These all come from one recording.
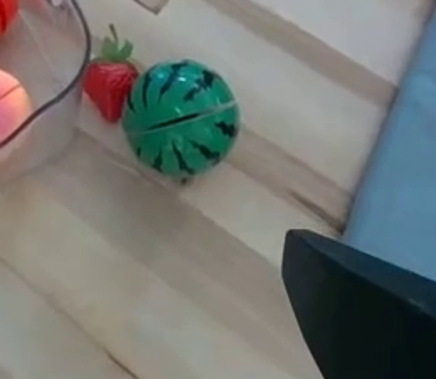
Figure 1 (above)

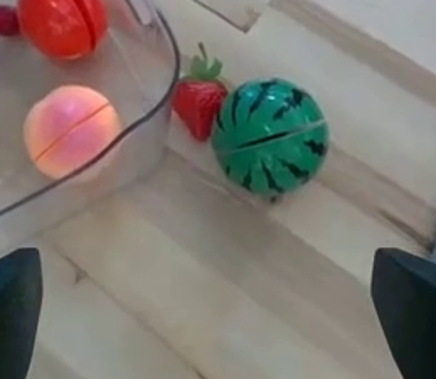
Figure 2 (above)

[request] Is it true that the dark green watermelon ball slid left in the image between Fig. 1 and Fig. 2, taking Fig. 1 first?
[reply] No.
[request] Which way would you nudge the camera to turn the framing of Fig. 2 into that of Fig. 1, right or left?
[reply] Right.
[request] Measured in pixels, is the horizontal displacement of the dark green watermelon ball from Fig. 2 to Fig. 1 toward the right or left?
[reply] Left.
